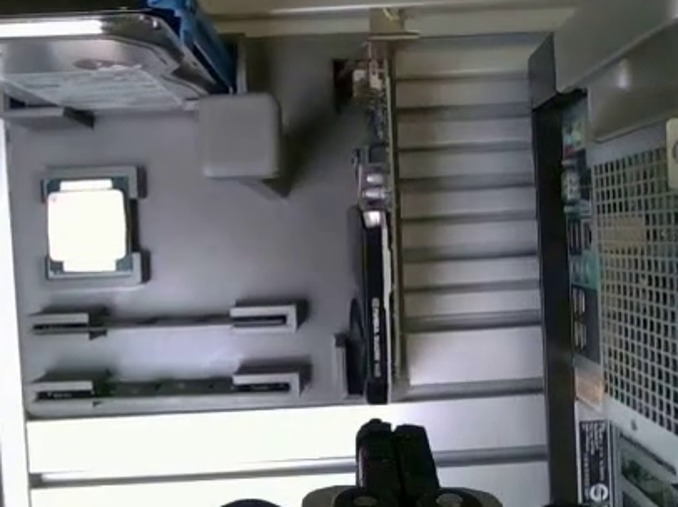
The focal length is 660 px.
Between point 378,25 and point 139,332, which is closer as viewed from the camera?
point 378,25

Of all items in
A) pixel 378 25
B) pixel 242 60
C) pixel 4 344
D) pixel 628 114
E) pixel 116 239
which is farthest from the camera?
pixel 4 344

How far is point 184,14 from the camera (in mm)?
228

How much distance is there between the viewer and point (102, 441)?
0.377 meters

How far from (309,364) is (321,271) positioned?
0.053 m

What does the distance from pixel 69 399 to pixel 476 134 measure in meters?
0.265

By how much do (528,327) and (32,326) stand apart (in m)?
0.271

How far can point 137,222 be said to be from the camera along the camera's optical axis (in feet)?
1.202

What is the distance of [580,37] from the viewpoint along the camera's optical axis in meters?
0.284

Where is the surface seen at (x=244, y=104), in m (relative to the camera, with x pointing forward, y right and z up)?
(0.228, -0.033, 0.052)

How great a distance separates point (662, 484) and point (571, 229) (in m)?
0.135

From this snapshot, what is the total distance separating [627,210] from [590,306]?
0.222 feet

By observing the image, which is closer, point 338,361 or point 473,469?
point 338,361

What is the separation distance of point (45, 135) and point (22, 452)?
0.597ft

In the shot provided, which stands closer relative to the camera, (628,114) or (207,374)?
(628,114)

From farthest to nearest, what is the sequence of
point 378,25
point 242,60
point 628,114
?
1. point 242,60
2. point 628,114
3. point 378,25

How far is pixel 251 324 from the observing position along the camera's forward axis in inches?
13.74

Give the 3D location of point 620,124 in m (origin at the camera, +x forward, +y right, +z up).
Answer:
(0.283, 0.122, 0.056)

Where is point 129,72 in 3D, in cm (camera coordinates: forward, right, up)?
(27.1, -8.7, 7.5)

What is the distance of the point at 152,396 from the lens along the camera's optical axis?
0.352 metres

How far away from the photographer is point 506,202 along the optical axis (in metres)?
0.371

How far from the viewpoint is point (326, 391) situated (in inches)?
14.52

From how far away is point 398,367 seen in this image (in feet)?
0.978
